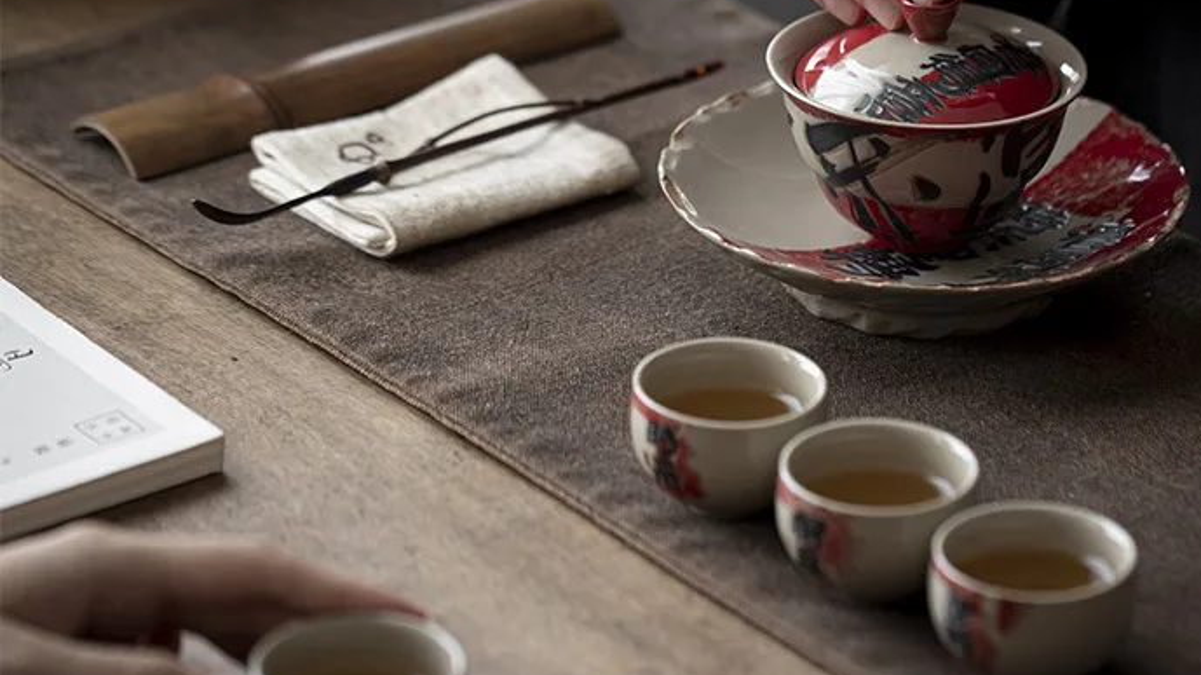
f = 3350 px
At what distance from the camera does the bamboo tea scoop located at (346, 75) appear? Answer: 1175mm
At what distance from the camera does the folded white cloth located at (448, 177) appear? Answer: 1110mm
At what distance from the camera does the ceramic saucer located at (895, 286) appear? Answer: 1002mm
At what distance from the camera does the gaiwan lid located at (928, 75) appear? Answer: 1010mm
At what distance from the camera does the painted ceramic bowl located at (926, 121) appear? Answer: 1002mm
At what distance from the camera does the surface at (705, 49) appear? Answer: 1239mm
The surface at (1086, 539) is how far from the camera? Answer: 873mm
Does the camera see the surface at (624, 470) from a shorter distance than the surface at (70, 122)? Answer: yes
